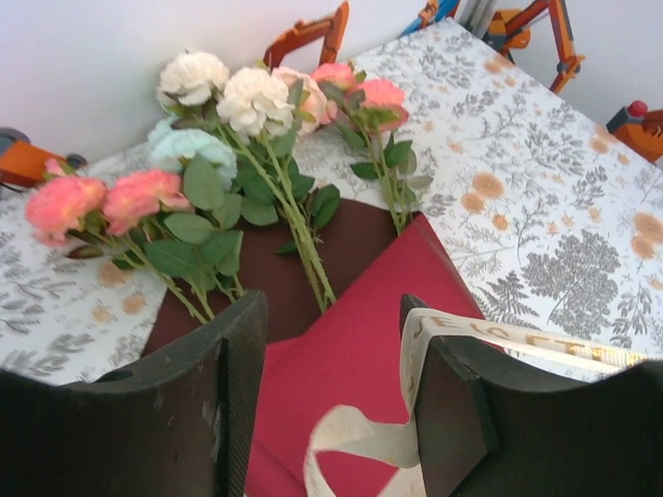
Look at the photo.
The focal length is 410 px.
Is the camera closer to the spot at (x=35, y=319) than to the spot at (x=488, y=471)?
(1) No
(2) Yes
1
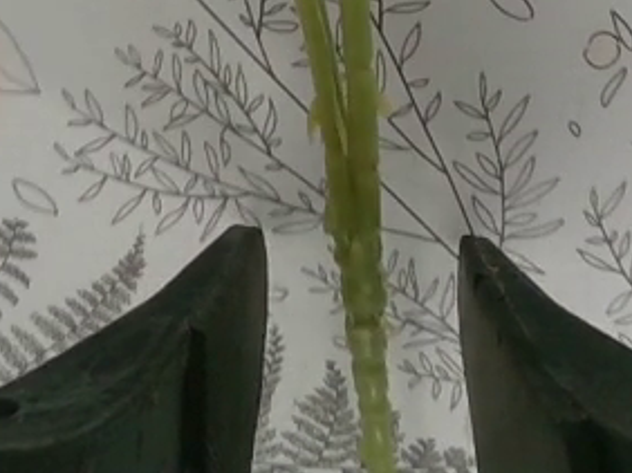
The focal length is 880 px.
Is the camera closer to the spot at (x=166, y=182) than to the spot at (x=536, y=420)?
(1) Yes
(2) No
2
